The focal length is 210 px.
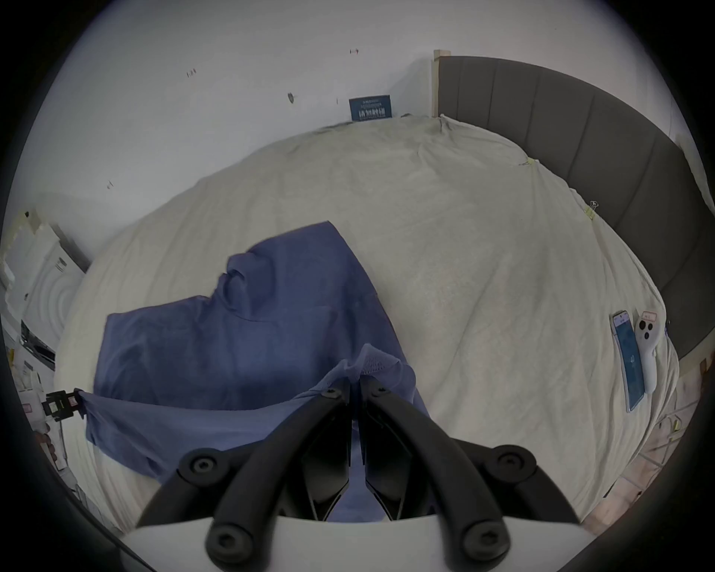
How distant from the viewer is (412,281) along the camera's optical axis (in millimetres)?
229

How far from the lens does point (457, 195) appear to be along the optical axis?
11.84 inches

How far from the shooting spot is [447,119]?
498 mm

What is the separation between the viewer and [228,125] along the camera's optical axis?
0.558m

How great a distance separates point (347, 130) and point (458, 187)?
50.2cm

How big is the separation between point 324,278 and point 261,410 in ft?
0.469

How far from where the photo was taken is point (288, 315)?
7.94 inches

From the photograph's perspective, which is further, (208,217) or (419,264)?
(208,217)

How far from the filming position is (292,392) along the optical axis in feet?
0.547

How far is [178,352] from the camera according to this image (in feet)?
0.660

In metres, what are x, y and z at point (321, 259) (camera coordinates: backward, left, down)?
(-0.221, 0.038, -0.029)

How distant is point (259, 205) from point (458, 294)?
14.89 inches

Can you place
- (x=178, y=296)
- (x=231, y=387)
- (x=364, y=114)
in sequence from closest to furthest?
(x=231, y=387) → (x=178, y=296) → (x=364, y=114)

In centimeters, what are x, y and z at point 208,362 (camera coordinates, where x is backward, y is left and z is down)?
(-19.3, 17.0, 8.7)

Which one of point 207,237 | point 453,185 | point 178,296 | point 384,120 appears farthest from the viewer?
point 384,120

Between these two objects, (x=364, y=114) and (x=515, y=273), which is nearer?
(x=515, y=273)

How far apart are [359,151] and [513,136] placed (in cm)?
42.5

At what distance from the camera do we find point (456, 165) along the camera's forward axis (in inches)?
14.06

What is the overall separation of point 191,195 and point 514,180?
3.018ft

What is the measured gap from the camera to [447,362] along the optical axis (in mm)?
178

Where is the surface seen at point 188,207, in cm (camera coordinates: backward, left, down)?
(-47.1, 50.2, -23.6)

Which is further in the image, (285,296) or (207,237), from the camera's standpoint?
(207,237)

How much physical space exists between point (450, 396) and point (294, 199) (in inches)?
14.88
